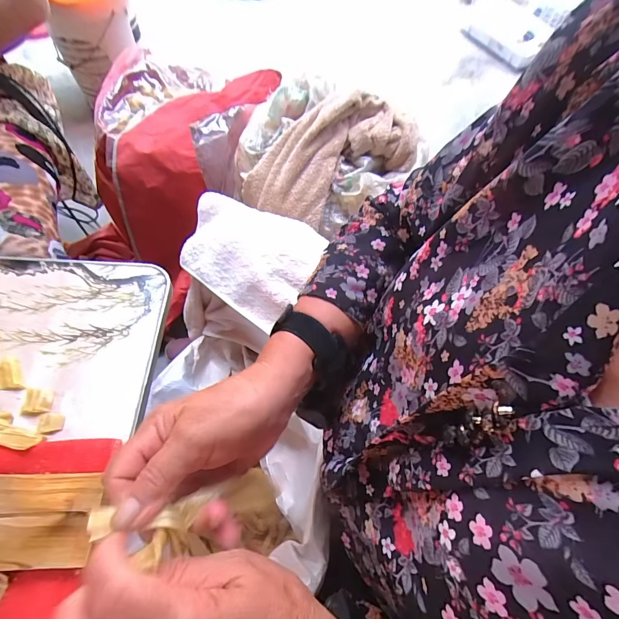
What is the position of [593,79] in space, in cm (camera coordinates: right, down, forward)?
(13.7, -11.1, 17.1)

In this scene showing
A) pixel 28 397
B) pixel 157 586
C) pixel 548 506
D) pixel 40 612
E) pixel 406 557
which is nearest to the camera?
pixel 548 506

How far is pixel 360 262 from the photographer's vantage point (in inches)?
11.71

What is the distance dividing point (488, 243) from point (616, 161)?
0.064 meters

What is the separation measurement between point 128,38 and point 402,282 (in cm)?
150.4

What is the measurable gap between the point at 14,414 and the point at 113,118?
0.646 m

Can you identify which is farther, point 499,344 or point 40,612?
point 40,612

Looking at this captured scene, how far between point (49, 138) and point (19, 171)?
0.134 m

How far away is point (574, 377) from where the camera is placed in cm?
13.5

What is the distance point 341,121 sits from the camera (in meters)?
0.565

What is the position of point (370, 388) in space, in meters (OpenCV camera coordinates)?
(0.048, 0.062, 0.278)

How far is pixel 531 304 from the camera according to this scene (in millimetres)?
164

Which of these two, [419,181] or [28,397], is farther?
[28,397]

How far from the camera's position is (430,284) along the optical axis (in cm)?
23.2

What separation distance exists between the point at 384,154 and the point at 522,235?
1.519 feet

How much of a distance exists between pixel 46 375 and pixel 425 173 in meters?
0.379

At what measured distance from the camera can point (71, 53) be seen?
1180 mm

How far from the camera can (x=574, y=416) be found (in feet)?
0.446

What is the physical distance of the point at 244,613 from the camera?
0.169 meters

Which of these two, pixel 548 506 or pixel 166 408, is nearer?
pixel 548 506

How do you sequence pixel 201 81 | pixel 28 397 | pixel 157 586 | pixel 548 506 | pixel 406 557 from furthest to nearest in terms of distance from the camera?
1. pixel 201 81
2. pixel 28 397
3. pixel 406 557
4. pixel 157 586
5. pixel 548 506

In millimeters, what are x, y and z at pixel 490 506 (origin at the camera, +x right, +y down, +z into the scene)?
(80, 87, 157)

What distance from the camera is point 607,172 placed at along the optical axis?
150 mm
